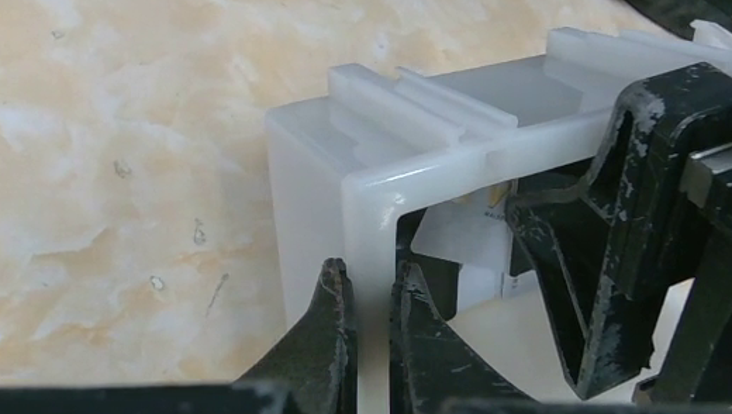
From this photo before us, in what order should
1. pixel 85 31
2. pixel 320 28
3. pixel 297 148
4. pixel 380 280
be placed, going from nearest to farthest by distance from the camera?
pixel 380 280 → pixel 297 148 → pixel 85 31 → pixel 320 28

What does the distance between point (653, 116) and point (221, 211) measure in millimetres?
175

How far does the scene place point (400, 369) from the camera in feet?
0.288

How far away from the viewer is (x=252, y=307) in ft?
0.783

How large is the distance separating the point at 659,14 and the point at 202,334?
0.402 m

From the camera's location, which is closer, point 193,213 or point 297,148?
point 297,148

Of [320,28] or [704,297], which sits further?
[320,28]

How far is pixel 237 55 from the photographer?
27.8 cm

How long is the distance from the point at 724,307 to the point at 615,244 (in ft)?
0.082

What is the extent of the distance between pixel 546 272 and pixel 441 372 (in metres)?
0.128

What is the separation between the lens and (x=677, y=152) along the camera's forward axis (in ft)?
0.371

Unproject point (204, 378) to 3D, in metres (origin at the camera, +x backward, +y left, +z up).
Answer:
(-0.221, 0.058, -0.062)

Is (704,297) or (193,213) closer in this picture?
(704,297)

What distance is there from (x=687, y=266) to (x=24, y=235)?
0.206 meters

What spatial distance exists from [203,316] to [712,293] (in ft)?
0.560

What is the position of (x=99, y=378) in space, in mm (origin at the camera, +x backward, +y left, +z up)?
(-206, 90, -58)

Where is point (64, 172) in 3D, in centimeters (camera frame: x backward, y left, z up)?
(-22.6, 11.2, 1.3)

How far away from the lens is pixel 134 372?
21.2 cm

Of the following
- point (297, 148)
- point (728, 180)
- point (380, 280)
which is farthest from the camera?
point (297, 148)

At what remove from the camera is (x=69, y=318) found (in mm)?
209

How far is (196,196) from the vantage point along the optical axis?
24.5 centimetres

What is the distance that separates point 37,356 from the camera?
201 mm

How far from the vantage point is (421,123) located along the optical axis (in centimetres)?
14.6
